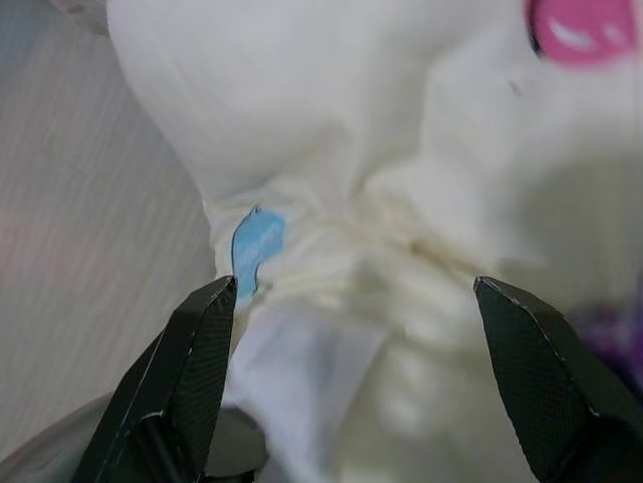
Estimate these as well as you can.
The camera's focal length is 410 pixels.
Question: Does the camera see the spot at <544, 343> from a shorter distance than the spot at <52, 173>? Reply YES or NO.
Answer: YES

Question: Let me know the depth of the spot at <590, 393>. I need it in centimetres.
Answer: 7cm

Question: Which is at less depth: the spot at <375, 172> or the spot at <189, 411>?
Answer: the spot at <189, 411>

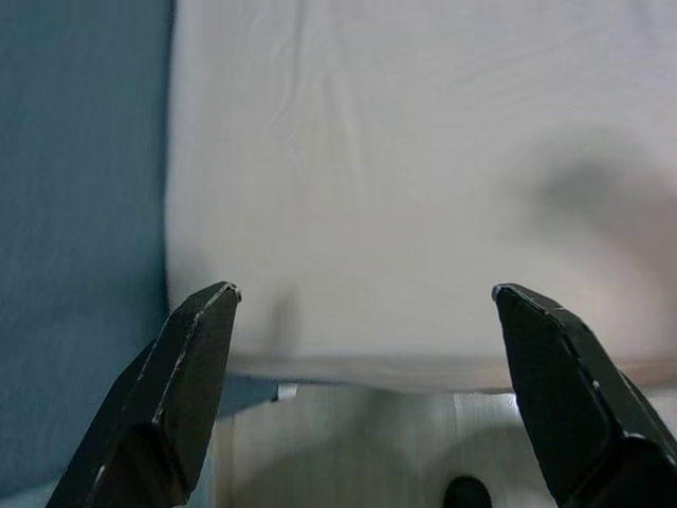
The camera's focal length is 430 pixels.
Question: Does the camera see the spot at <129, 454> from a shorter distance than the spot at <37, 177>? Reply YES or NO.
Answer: YES

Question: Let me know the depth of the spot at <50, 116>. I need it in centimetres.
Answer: 26cm

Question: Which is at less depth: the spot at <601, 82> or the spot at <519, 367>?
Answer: the spot at <519, 367>

